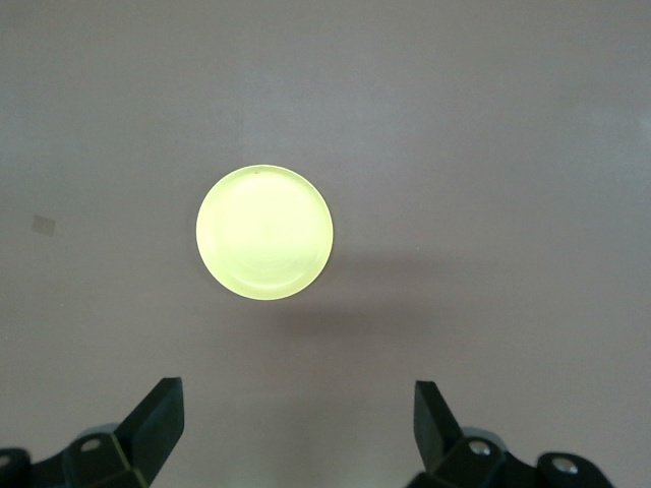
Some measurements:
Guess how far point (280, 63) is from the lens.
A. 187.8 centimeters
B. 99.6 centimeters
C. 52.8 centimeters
C.
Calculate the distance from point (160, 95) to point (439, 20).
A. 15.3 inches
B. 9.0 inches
A.
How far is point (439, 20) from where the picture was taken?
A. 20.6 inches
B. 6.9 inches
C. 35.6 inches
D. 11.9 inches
A.
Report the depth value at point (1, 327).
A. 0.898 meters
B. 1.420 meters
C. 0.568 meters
C.
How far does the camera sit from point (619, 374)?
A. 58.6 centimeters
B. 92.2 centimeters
A.
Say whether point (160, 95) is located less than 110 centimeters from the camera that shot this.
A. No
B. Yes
B.
